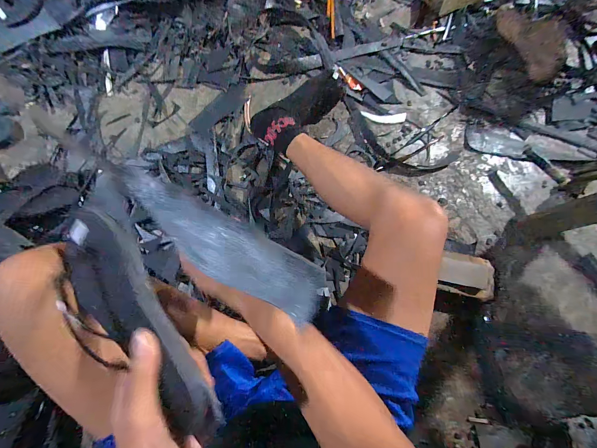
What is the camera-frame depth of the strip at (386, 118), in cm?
67.8
